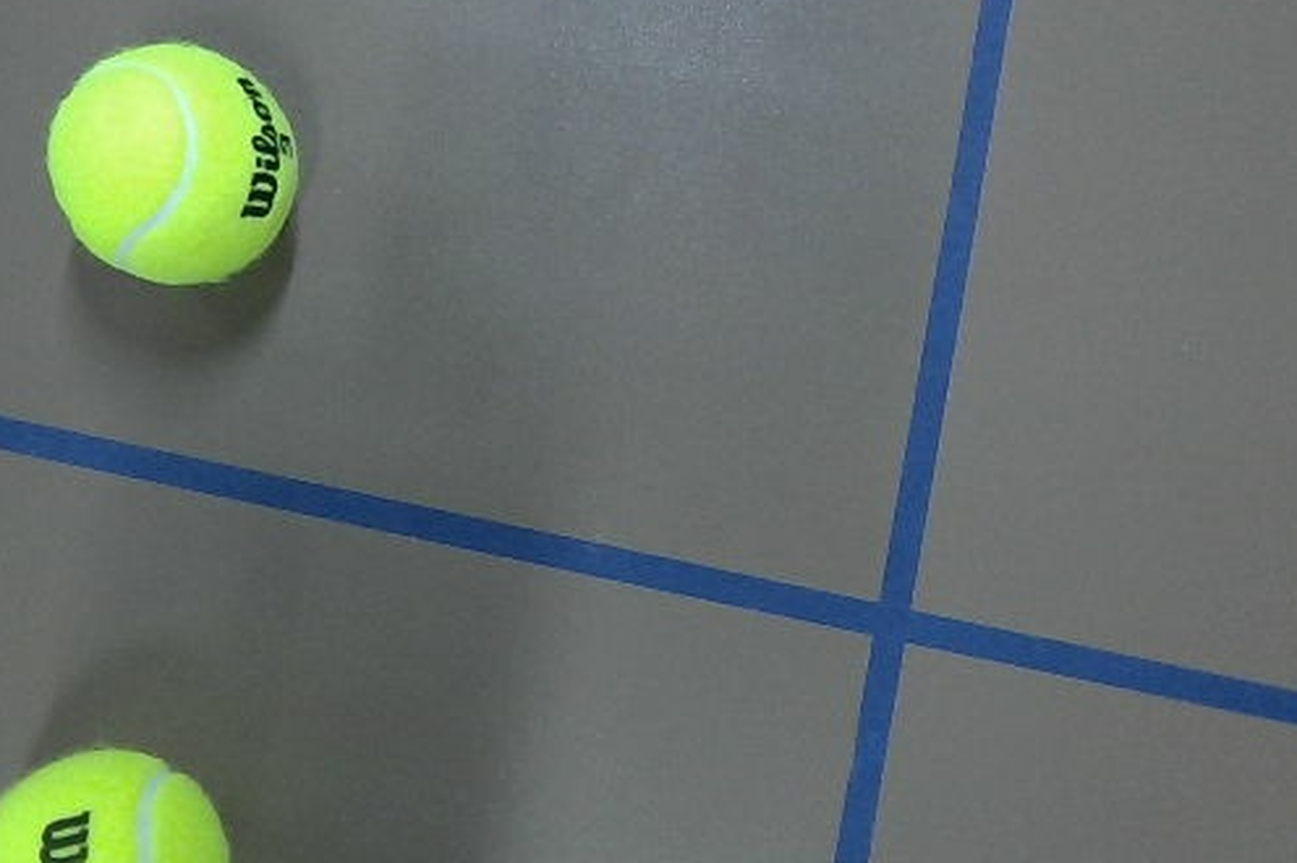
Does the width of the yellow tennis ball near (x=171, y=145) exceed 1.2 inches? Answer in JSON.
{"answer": true}
